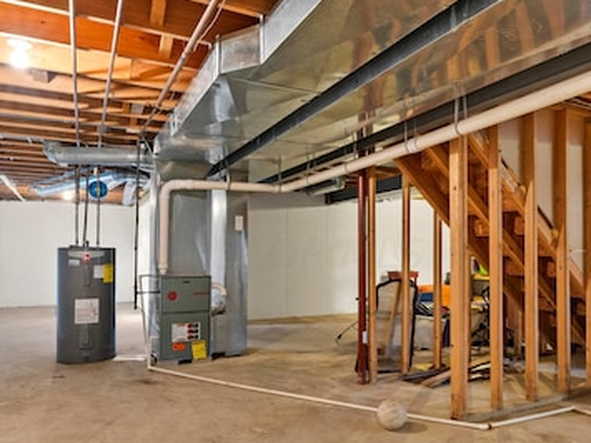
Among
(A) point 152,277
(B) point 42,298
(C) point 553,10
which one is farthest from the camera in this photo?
(B) point 42,298

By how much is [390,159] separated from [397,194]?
3372mm

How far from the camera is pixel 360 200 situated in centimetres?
412

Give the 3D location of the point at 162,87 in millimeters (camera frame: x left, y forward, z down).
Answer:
(923, 3497, -925)

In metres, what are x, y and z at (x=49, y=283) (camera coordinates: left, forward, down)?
(4.83, 9.70, 1.25)

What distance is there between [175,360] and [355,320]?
3.46m

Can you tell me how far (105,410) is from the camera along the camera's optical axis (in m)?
3.30

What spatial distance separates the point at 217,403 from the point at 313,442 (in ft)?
3.29

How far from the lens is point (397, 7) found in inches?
69.3

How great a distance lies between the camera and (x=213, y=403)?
11.2 feet

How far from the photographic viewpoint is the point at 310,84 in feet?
8.35

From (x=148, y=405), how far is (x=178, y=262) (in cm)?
194

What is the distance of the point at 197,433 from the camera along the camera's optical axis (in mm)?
2829

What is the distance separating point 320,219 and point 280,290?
54.3 inches

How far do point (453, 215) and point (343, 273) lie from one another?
5.24m

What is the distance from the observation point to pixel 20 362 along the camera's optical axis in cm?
479

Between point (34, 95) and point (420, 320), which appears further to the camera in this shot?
point (420, 320)

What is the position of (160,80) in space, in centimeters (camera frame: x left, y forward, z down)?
(91, 342, -95)

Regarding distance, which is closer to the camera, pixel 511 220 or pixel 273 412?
pixel 273 412

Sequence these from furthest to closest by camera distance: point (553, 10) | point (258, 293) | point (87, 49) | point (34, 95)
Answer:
1. point (258, 293)
2. point (34, 95)
3. point (87, 49)
4. point (553, 10)

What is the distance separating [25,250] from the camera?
31.6 feet

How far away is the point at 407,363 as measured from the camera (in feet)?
13.9

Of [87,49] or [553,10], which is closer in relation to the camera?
[553,10]
